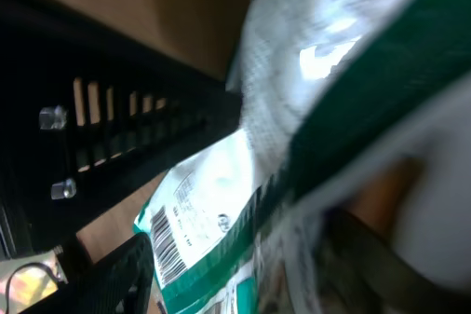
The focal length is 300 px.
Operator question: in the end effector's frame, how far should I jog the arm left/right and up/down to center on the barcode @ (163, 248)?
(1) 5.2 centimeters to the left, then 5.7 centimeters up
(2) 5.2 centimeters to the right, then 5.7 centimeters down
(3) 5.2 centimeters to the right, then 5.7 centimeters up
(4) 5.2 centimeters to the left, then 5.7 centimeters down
4
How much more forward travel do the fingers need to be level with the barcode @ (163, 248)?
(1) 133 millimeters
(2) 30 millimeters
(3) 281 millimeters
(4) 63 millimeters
4
